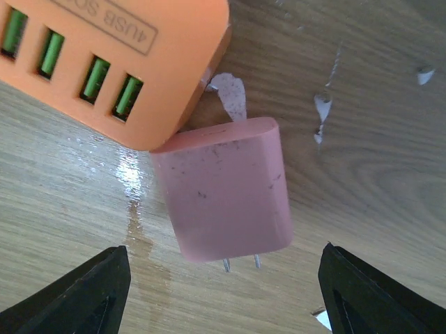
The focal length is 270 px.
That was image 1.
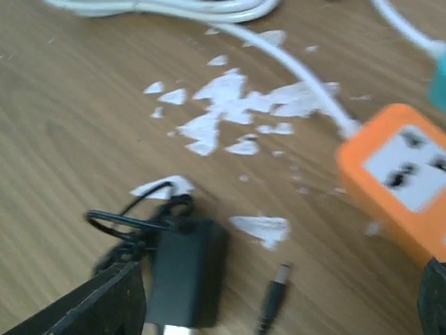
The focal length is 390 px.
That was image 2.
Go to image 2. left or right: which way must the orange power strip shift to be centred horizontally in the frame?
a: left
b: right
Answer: a
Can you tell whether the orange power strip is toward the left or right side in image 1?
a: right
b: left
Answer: b
